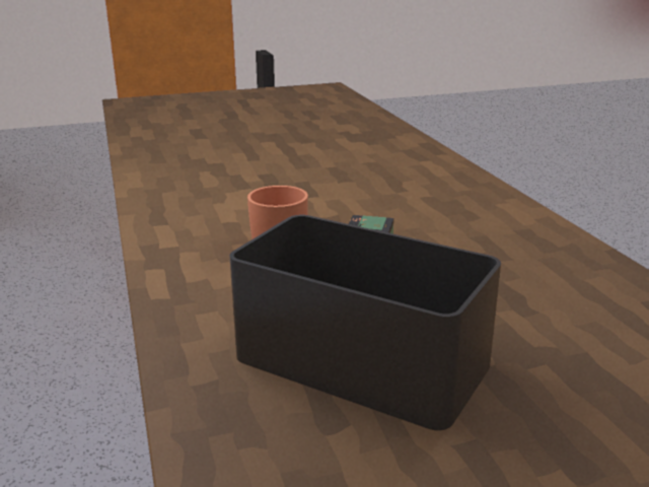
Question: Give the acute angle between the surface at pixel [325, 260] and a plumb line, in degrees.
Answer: 0°

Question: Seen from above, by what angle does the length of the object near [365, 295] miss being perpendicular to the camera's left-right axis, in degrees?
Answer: 59°

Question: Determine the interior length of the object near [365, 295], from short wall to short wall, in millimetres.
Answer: 218mm

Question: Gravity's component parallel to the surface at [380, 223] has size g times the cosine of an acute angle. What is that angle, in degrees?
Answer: 90°

